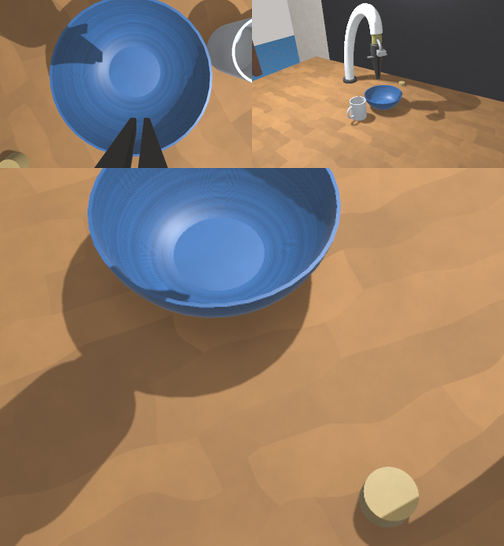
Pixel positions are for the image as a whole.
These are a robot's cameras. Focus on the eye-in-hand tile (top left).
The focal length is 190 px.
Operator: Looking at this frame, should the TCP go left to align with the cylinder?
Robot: yes
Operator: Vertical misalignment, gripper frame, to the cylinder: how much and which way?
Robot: down 12.6cm
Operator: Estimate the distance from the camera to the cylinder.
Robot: approx. 29.4cm
